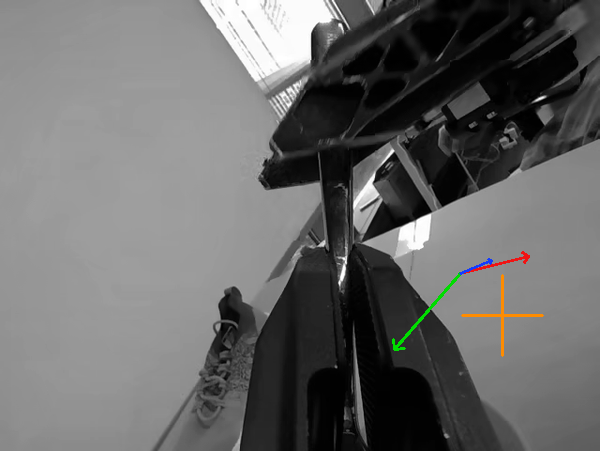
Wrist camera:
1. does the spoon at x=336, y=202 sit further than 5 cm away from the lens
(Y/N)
Y
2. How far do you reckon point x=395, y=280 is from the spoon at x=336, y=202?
My estimate is 3.1 cm.
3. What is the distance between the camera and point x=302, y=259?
Its depth is about 8.4 cm.
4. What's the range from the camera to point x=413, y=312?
About 6.8 cm from the camera.
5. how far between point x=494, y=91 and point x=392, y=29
Roughly 6.7 cm.
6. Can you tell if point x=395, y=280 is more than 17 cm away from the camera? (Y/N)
N
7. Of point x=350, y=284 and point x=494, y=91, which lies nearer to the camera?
Point x=350, y=284, by the look of it.
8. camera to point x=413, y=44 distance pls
The depth is 8.6 cm.
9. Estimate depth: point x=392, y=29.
Its depth is about 8.6 cm.
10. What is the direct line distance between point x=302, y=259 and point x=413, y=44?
The distance is about 5.6 cm.
